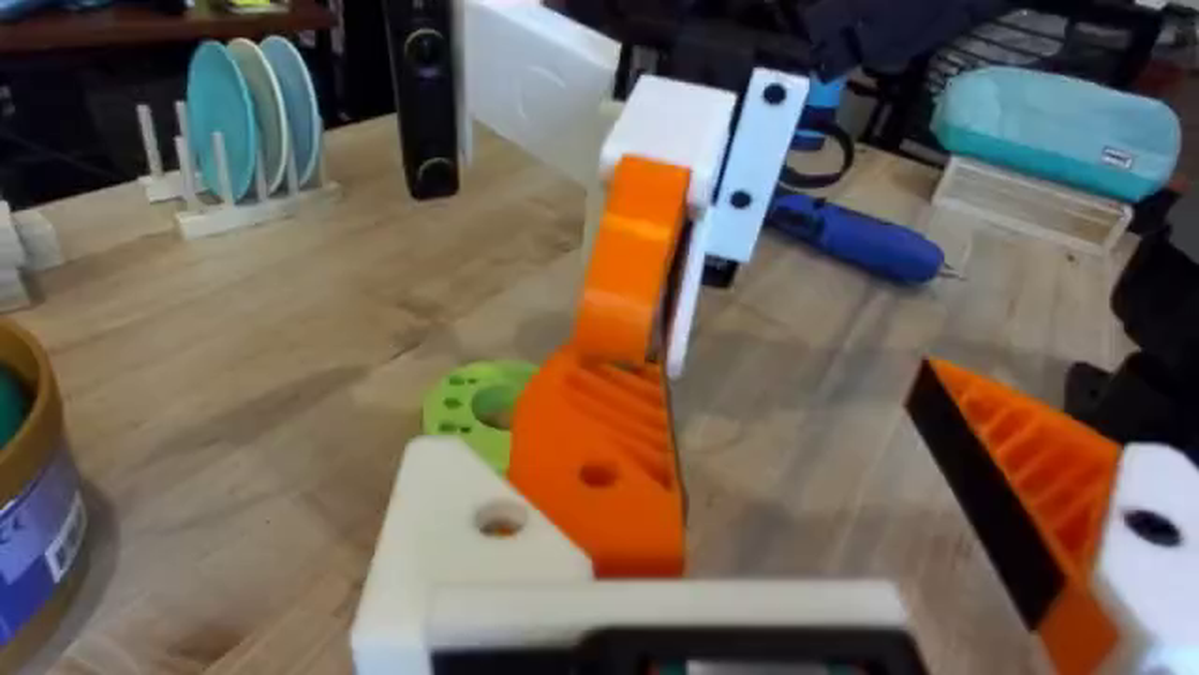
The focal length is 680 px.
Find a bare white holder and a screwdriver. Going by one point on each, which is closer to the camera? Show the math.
Bare white holder: pixel (214, 214), depth ≈ 51.7 cm
Screwdriver: pixel (875, 244), depth ≈ 60.9 cm
Comparison: 51.7 < 60.9
Closer: bare white holder
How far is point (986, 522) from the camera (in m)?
0.14
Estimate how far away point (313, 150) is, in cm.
53.6
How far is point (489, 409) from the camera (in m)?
0.40
